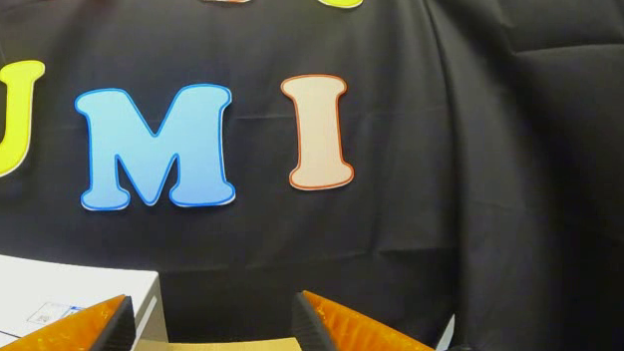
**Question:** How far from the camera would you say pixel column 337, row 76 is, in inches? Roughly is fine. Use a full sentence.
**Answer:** Pixel column 337, row 76 has a depth from the camera of 28in.

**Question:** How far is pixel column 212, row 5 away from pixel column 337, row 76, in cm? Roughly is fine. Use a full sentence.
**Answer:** The direct distance between pixel column 212, row 5 and pixel column 337, row 76 works out to 34cm.

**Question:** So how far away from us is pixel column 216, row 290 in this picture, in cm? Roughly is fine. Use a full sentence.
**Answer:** In camera coordinates, pixel column 216, row 290 has a depth of 63cm.

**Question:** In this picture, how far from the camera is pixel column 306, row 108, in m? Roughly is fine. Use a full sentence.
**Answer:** Pixel column 306, row 108 appears at a camera distance of 0.68m.

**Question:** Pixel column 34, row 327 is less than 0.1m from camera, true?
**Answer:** No.

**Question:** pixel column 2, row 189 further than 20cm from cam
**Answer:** Yes.

